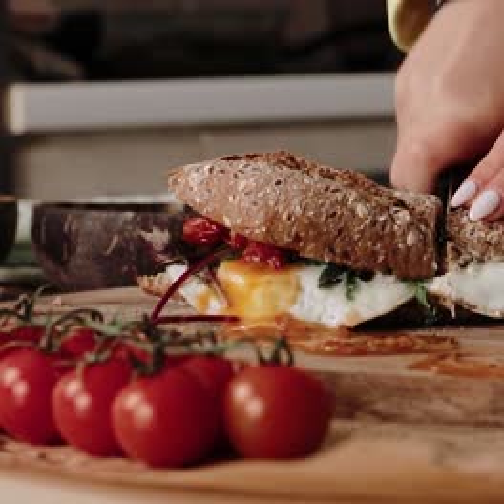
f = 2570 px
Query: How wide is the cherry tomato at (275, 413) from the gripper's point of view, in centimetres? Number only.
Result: 4.0
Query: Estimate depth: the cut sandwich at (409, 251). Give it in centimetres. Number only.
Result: 121.5
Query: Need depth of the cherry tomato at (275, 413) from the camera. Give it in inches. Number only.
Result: 37.3
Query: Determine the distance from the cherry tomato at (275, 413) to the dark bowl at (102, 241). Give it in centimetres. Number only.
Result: 39.6
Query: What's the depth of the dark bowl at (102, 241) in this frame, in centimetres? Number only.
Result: 132.0
